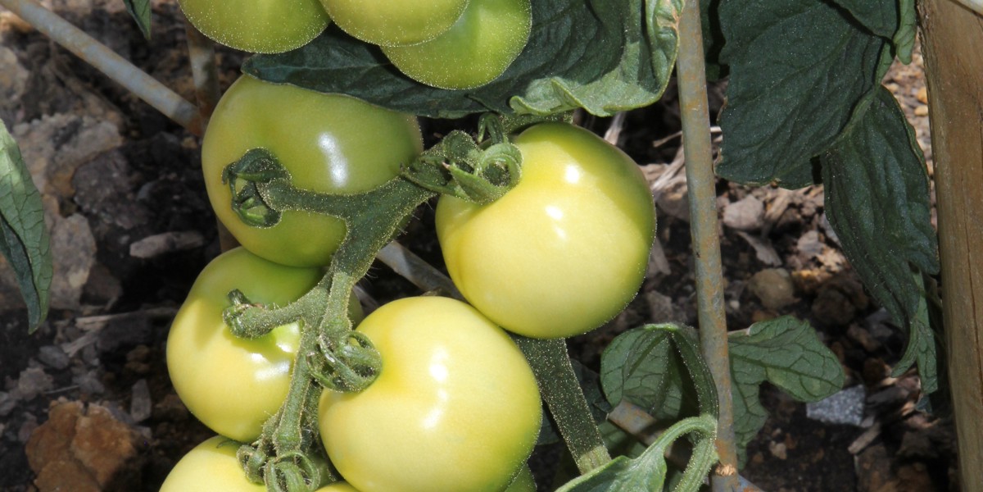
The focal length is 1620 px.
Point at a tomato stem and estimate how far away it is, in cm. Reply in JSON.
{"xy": [565, 400], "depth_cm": 52.1}
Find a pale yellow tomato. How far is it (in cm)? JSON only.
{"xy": [554, 237], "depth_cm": 47.0}
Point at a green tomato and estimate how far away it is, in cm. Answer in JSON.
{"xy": [308, 157], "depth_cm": 50.2}
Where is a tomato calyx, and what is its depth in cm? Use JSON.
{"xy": [249, 185], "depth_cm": 49.0}
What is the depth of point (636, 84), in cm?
43.5
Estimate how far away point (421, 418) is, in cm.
45.9
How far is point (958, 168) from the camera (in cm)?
47.5
